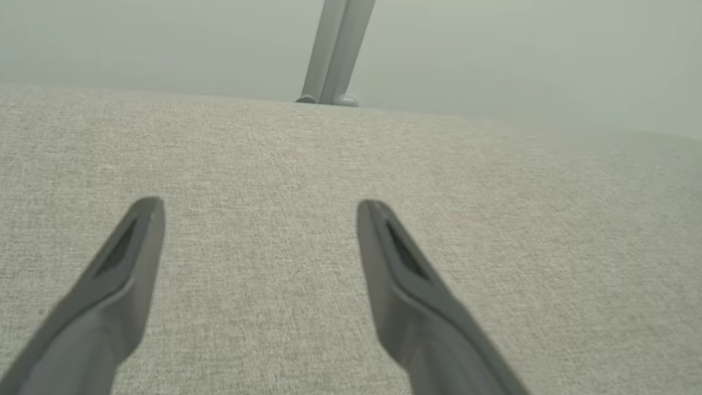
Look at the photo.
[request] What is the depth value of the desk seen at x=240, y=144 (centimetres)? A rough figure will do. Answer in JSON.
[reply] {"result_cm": 30}
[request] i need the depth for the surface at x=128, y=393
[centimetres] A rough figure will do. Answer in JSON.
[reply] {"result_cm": 15}
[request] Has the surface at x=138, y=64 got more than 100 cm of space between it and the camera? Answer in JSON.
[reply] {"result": false}
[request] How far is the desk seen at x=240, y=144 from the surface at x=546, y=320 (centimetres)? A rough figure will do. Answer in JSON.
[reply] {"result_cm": 19}
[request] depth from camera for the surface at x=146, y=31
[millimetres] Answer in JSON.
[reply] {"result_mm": 569}
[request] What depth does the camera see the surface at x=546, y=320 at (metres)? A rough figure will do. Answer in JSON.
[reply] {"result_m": 0.25}
